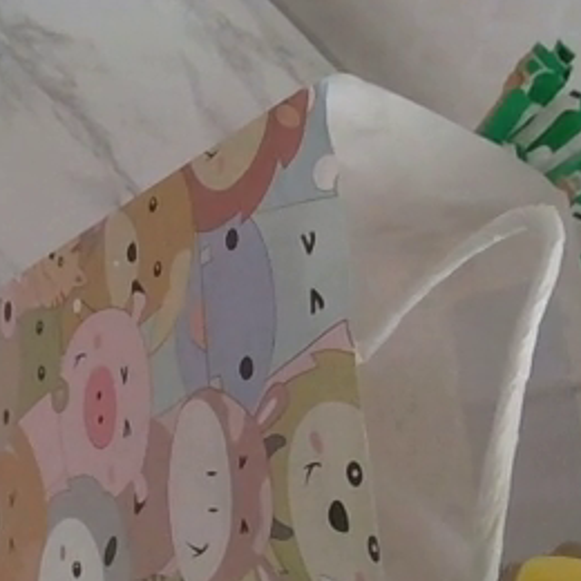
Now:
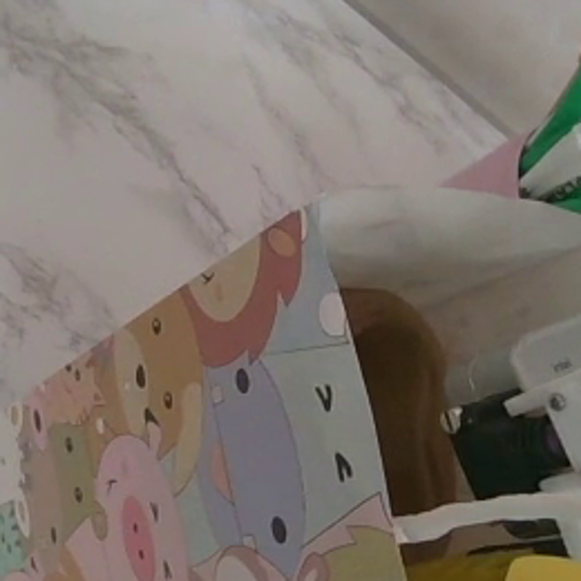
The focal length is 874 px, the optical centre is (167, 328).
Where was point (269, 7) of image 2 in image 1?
[210, 11]
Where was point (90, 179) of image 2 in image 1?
[26, 162]
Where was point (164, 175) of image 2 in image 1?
[99, 164]
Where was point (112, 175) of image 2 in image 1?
[49, 159]
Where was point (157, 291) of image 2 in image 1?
hidden
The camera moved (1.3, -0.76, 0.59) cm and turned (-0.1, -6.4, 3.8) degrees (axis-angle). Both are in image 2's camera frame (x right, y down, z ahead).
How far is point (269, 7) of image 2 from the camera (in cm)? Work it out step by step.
Same point in image 1: (210, 11)
Lens distortion: small
With the camera's turn undone = (210, 11) rotated by (0.1, 6.4, -3.8) degrees = (287, 0)
Shift in x = 287 - 269 = 18 px
Pixels from centre = 287 - 167 = 120 px
Depth = (focal length · move right - pixels from centre · move ahead) / shift = (874 · 1.3 - 120 · 0.59) / 18 = (1136.2 - 70.8) / 18 = 1065.4 / 18 = 59.2 cm
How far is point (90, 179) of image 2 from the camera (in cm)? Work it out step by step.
Same point in image 1: (26, 162)
Lens distortion: small
With the camera's turn undone = (26, 162) rotated by (0.1, 6.4, -3.8) degrees = (114, 169)
Shift in x = 114 - 90 = 24 px
Pixels from centre = 114 - 167 = -53 px
Depth = (focal length · move right - pixels from centre · move ahead) / shift = (874 · 1.3 - (-53) · 0.59) / 24 = (1136.2 - (-31.27)) / 24 = 1167.47 / 24 = 48.6 cm
